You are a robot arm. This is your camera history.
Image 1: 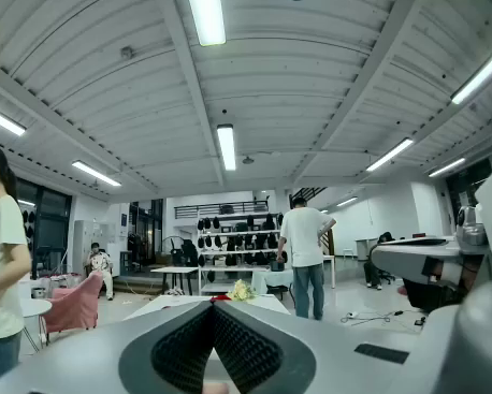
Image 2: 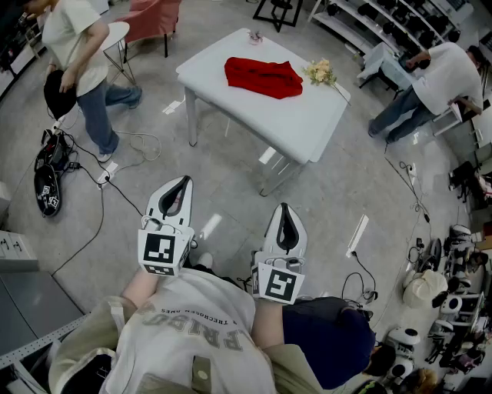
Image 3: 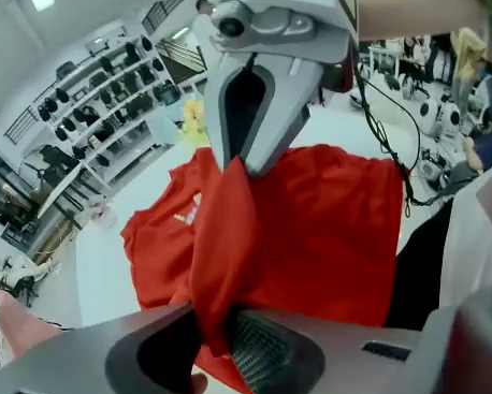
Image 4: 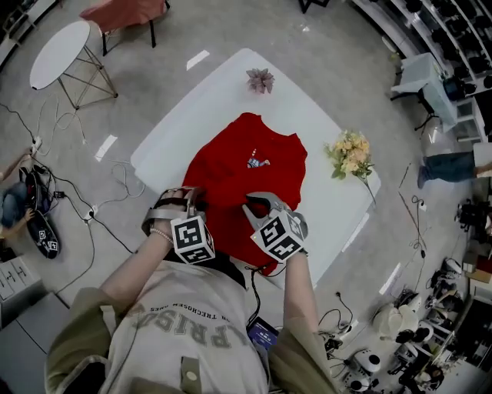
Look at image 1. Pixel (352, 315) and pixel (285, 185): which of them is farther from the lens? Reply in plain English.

Pixel (285, 185) is the farther one.

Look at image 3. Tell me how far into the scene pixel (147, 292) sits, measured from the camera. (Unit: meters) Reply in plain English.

The camera is 0.16m from pixel (147, 292).

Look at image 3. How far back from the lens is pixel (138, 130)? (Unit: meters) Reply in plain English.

Looks like 3.24m.

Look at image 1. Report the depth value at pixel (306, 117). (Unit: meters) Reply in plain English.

Maybe 2.37m.

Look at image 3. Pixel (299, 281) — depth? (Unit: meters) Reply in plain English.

Approximately 0.17m.

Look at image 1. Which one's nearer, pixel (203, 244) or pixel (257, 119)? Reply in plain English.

The closer one is pixel (257, 119).

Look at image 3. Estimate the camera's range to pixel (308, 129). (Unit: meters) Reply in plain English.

It's roughly 0.40m from the lens.

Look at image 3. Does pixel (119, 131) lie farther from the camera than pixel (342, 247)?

yes

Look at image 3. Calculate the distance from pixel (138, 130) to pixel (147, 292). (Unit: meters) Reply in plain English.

4.25m

